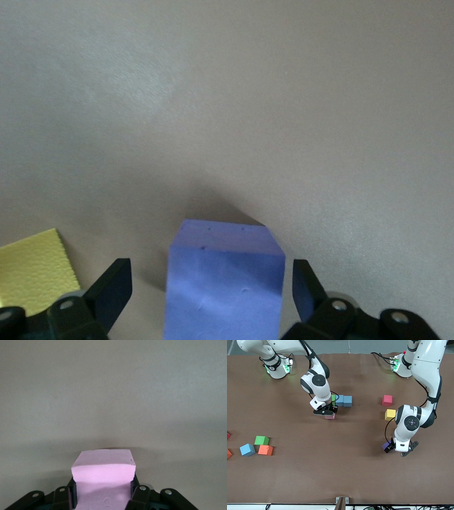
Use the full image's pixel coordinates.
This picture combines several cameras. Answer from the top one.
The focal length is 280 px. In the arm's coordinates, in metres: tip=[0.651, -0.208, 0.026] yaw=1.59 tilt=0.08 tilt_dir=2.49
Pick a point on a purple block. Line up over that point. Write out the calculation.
Purple block: at (223, 282)
Spot straight below the gripper: (212, 276)
Gap right in the image ≈ 0.006 m
Gap up in the image ≈ 0.007 m, after correcting for the viewing angle (in raw pixels, the point is below the landing spot)
Image right, in the arm's axes = (cos(yaw), sin(yaw)) = (cos(1.59), sin(1.59)) = (-0.019, 1.000)
Image up, in the arm's axes = (-sin(yaw), cos(yaw)) = (-1.000, -0.019)
Move = gap right × image right + gap up × image up = 0.006 × (-0.019, 1.000) + 0.007 × (-1.000, -0.019) = (-0.007, 0.006) m
New position = tip + move = (0.651, -0.208) + (-0.007, 0.006) = (0.644, -0.202) m
Distance to move = √((-0.007)² + 0.006²) = 0.009 m
Lined up before the move (within 0.02 m)? 0.009 < 0.02, so yes
